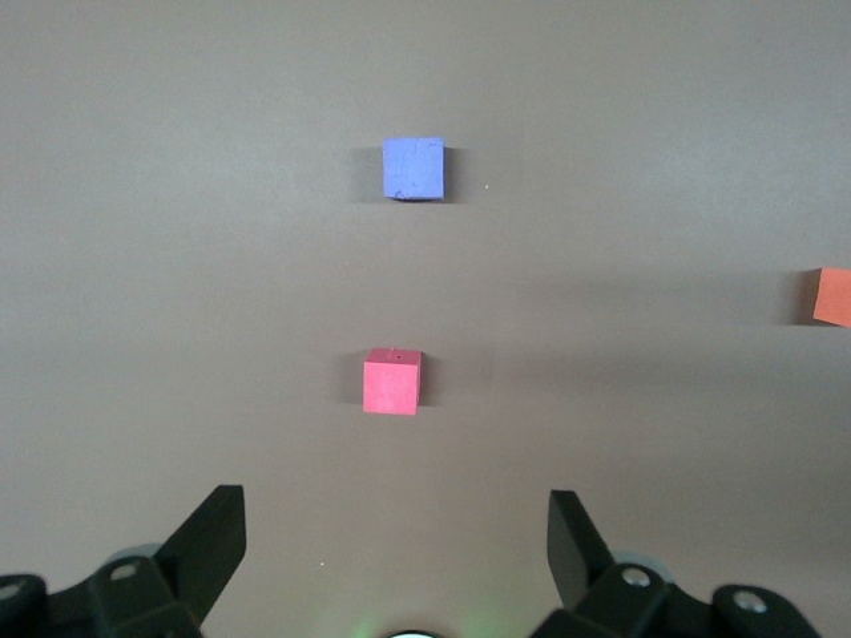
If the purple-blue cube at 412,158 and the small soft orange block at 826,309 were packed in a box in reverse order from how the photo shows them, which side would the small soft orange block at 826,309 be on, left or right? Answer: Left
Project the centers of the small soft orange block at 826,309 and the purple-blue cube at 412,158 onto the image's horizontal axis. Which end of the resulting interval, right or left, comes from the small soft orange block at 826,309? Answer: Right
